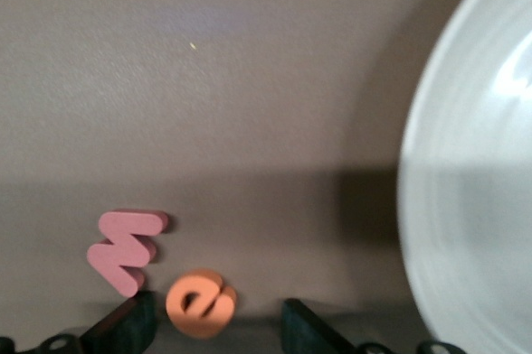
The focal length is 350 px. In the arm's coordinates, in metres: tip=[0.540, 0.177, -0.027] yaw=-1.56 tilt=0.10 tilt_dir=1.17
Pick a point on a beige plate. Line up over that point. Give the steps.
Beige plate: pixel (469, 228)
Going straight down, the gripper lands at: (221, 302)
Gap right in the image ≈ 0.094 m
Gap up in the image ≈ 0.042 m
Image right, in the arm's axes = (cos(yaw), sin(yaw)) = (cos(-1.56), sin(-1.56)) = (0.011, -1.000)
Image up, in the arm's axes = (-sin(yaw), cos(yaw)) = (1.000, 0.011)
Move = gap right × image right + gap up × image up = 0.094 × (0.011, -1.000) + 0.042 × (1.000, 0.011) = (0.043, -0.094) m
New position = tip + move = (0.540, 0.177) + (0.043, -0.094) = (0.583, 0.083) m
Distance to move = √(0.043² + (-0.094)²) = 0.103 m
Already lined up (within 0.02 m)? 0.103 ≥ 0.02, so no
